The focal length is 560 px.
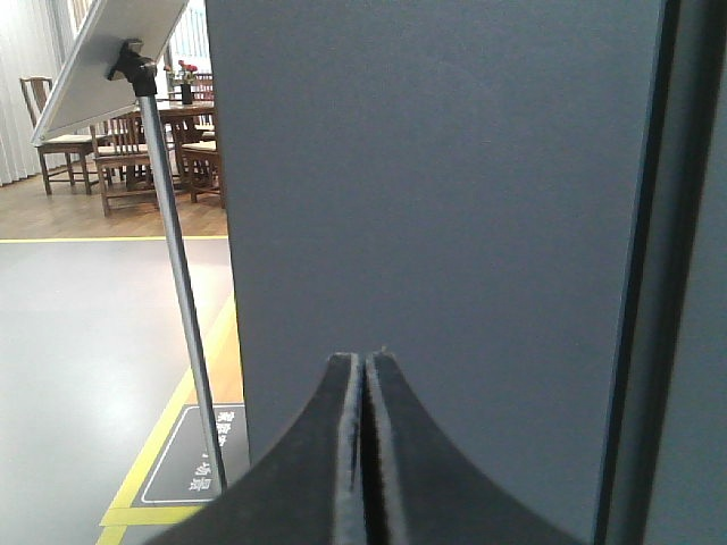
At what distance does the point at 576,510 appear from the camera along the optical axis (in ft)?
2.12

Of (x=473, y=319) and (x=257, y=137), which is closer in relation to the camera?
(x=257, y=137)

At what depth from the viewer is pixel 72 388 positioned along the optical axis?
1.98 m

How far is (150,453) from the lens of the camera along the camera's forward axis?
1622 mm

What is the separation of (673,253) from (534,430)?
0.764 ft

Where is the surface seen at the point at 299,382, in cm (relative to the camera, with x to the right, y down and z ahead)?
(-6.3, 12.9, 56.8)

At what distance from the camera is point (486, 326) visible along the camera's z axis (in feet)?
1.87

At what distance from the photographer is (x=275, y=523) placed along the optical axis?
0.06 metres

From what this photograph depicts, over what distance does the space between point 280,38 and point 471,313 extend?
315mm

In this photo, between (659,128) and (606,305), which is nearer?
(659,128)

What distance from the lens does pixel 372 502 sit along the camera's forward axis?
7.6 cm

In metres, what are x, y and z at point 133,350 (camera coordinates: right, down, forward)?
(-0.896, 0.378, 2.224)

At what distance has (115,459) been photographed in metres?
1.60

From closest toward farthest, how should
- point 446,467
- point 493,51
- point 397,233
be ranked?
point 446,467 → point 493,51 → point 397,233

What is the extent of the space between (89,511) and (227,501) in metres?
1.62

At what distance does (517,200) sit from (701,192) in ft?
0.52

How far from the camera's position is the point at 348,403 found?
0.09 m

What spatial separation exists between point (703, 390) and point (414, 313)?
0.953 ft

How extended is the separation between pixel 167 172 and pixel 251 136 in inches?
16.00

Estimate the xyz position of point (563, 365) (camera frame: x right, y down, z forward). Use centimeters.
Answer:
(21.0, 11.5, 58.7)

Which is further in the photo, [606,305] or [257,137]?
[606,305]

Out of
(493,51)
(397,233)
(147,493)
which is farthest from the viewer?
(147,493)

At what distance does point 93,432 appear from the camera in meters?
1.73
